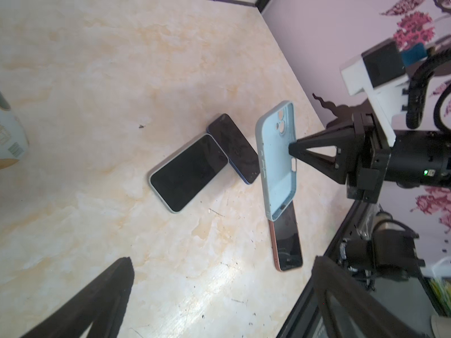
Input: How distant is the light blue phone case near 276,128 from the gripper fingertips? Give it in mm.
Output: 183 millimeters
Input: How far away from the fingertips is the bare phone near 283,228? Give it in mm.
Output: 346 millimeters
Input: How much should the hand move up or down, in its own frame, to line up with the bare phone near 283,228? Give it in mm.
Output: 213 millimeters down
